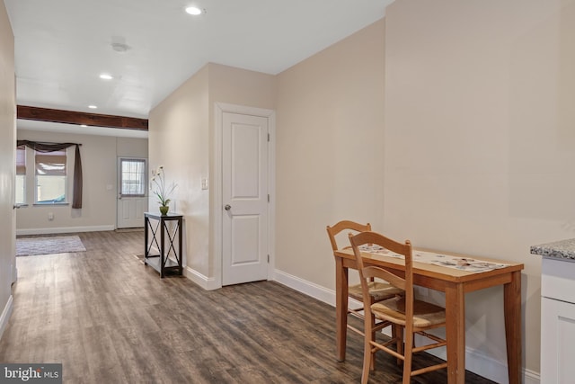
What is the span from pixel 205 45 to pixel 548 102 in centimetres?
291

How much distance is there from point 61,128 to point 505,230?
29.9 ft

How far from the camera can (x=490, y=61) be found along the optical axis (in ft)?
6.87

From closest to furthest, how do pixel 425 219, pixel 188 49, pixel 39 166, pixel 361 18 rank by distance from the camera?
pixel 425 219 → pixel 361 18 → pixel 188 49 → pixel 39 166

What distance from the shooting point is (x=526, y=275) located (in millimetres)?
1940

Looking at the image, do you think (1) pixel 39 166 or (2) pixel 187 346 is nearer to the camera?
(2) pixel 187 346

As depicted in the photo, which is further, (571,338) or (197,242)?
(197,242)

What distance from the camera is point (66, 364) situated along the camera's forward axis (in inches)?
90.7

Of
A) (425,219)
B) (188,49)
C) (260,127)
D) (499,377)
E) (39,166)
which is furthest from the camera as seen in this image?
(39,166)

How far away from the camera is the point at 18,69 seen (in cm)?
427

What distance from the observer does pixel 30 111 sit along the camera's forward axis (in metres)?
6.32

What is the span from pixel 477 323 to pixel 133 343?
2363 millimetres

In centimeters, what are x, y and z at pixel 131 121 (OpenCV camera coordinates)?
(-319, -143, 730)

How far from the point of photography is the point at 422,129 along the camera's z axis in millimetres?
2480

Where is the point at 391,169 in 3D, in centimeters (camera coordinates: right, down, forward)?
(79, -17, 271)

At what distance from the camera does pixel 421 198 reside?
2492 millimetres

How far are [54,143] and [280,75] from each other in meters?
7.14

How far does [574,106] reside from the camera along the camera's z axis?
1751 millimetres

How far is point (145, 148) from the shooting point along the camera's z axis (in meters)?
9.81

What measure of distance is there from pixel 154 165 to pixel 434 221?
507cm

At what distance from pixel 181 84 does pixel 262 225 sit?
225cm

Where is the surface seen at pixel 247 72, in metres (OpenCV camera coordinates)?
(-0.47, -1.41, 4.21)

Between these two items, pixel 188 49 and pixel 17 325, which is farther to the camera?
pixel 188 49
